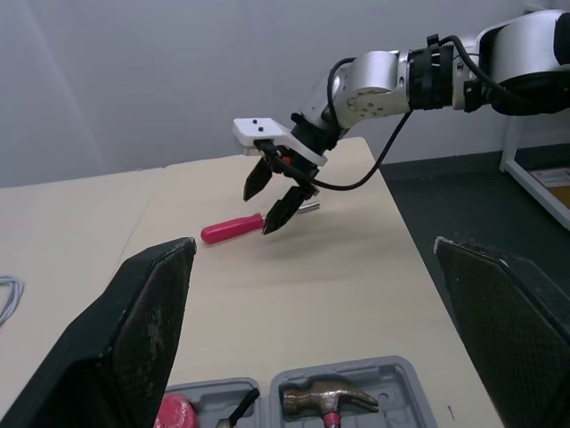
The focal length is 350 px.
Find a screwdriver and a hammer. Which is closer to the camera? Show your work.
Screwdriver: at (224, 231), depth ~ 47.1 cm
Hammer: at (323, 397), depth ~ 27.5 cm
Depths: 27.5 < 47.1
Answer: hammer
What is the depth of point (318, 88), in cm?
39.1
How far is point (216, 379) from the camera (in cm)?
31.8
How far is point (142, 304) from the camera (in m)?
0.065
